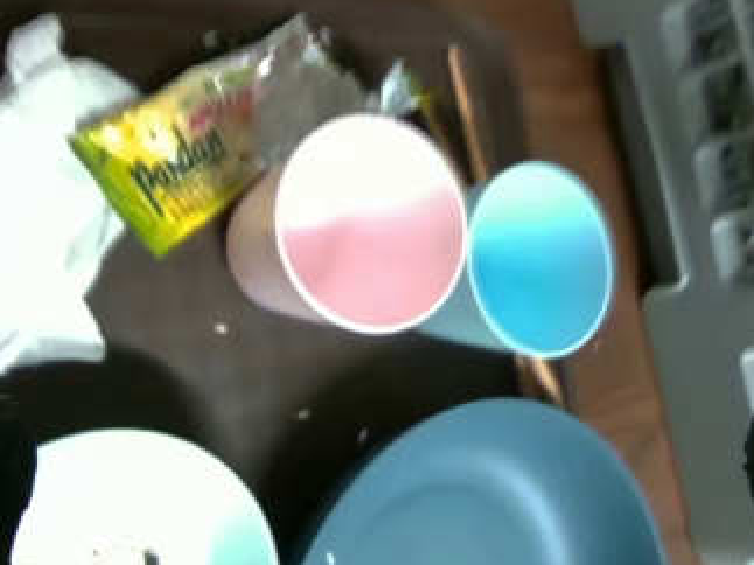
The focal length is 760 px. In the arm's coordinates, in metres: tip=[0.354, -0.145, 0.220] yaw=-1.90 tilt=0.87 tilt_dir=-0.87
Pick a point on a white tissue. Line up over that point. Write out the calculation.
White tissue: pixel (1, 206)
Spot straight below the gripper: (77, 387)
Offset right in the picture: about -0.035 m
Offset up in the picture: about 0.062 m
Picture right, in the arm's axes = (cos(yaw), sin(yaw)) = (cos(-1.90), sin(-1.90)) = (-0.323, -0.946)
Picture up, in the arm's axes = (-sin(yaw), cos(yaw)) = (0.946, -0.323)
Move = offset right * picture right + offset up * picture up = -0.035 * (-0.323, -0.946) + 0.062 * (0.946, -0.323) = (0.070, 0.013) m
New position = tip + move = (0.354, -0.145) + (0.070, 0.013) = (0.424, -0.132) m
Length of the move = sqrt(0.070^2 + 0.013^2) = 0.071 m
Lined up already (within 0.02 m)? 0.071 >= 0.02, so no
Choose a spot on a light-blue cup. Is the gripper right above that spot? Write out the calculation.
Light-blue cup: pixel (528, 300)
Spot straight below the gripper: (77, 387)
Offset right in the picture: about 0.170 m
Offset up in the picture: about 0.039 m
Picture right, in the arm's axes = (cos(yaw), sin(yaw)) = (cos(-1.90), sin(-1.90)) = (-0.323, -0.946)
Picture up, in the arm's axes = (-sin(yaw), cos(yaw)) = (0.946, -0.323)
Move = offset right * picture right + offset up * picture up = 0.170 * (-0.323, -0.946) + 0.039 * (0.946, -0.323) = (-0.018, -0.173) m
New position = tip + move = (0.354, -0.145) + (-0.018, -0.173) = (0.336, -0.318) m
Length of the move = sqrt((-0.018)^2 + (-0.173)^2) = 0.174 m
Lined up (within 0.02 m)? 0.174 >= 0.02, so no
